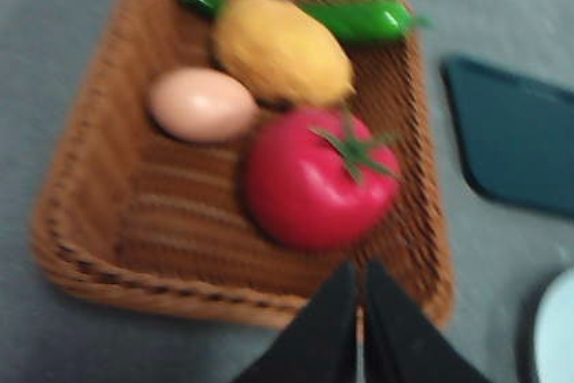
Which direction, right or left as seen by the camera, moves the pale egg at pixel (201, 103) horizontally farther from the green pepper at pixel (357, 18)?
left
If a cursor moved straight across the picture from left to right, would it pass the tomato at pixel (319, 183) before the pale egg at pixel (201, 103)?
no
